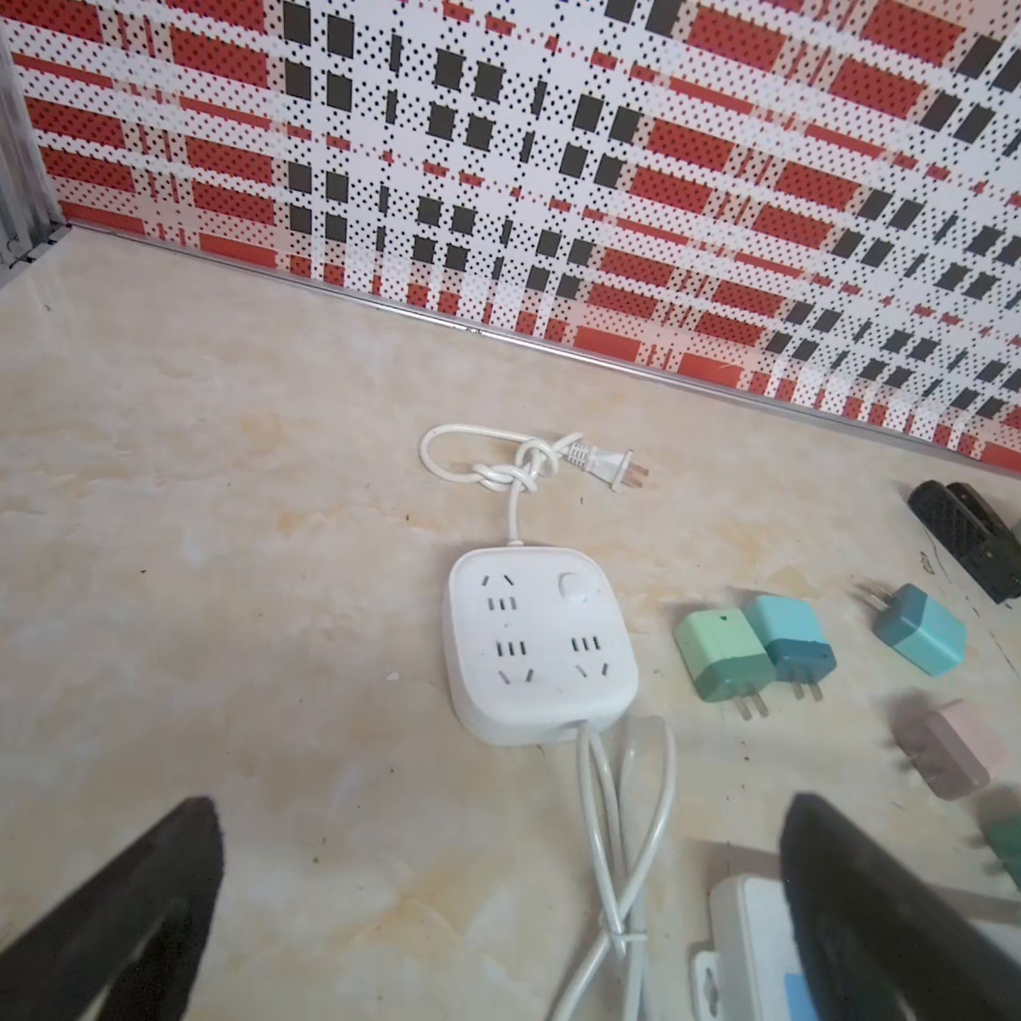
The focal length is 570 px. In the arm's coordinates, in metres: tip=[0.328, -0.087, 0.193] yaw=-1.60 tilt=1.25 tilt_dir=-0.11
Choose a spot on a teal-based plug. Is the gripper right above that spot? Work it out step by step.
Teal-based plug: pixel (786, 625)
Going straight down, the gripper lands at: (385, 995)
Gap right in the picture ~ 0.222 m
Gap up in the picture ~ 0.169 m
Picture right, in the arm's axes = (cos(yaw), sin(yaw)) = (cos(-1.60), sin(-1.60)) = (-0.029, -1.000)
Picture up, in the arm's axes = (-sin(yaw), cos(yaw)) = (1.000, -0.029)
Move = gap right * picture right + gap up * picture up = 0.222 * (-0.029, -1.000) + 0.169 * (1.000, -0.029) = (0.163, -0.227) m
Target = tip + move = (0.328, -0.087) + (0.163, -0.227) = (0.491, -0.314) m
Length of the move = sqrt(0.163**2 + (-0.227)**2) = 0.279 m
Lined up (within 0.02 m)? 0.279 >= 0.02, so no
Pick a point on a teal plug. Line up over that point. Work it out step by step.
Teal plug: pixel (916, 625)
Going straight down, the gripper lands at: (385, 995)
Gap right in the picture ~ 0.327 m
Gap up in the picture ~ 0.184 m
Picture right, in the arm's axes = (cos(yaw), sin(yaw)) = (cos(-1.60), sin(-1.60)) = (-0.029, -1.000)
Picture up, in the arm's axes = (-sin(yaw), cos(yaw)) = (1.000, -0.029)
Move = gap right * picture right + gap up * picture up = 0.327 * (-0.029, -1.000) + 0.184 * (1.000, -0.029) = (0.175, -0.332) m
Target = tip + move = (0.328, -0.087) + (0.175, -0.332) = (0.503, -0.419) m
Length of the move = sqrt(0.175**2 + (-0.332)**2) = 0.375 m
Lined up already (within 0.02 m)? 0.375 >= 0.02, so no
